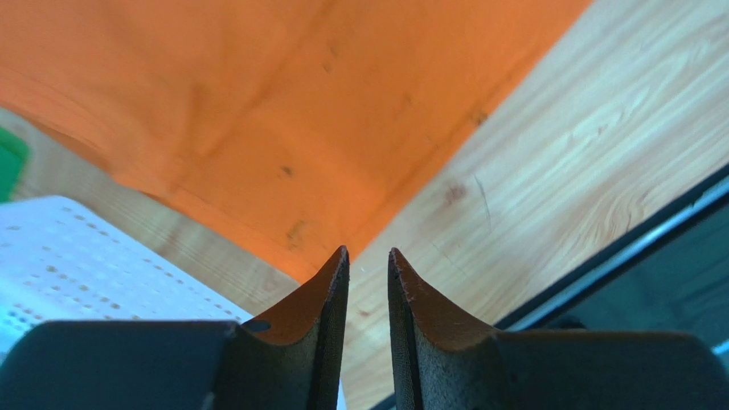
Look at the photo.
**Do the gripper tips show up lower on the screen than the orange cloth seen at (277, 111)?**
Yes.

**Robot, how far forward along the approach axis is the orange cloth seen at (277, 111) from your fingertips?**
The orange cloth is 12.3 cm ahead.

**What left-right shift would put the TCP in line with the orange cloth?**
Probably 6.1 cm left.

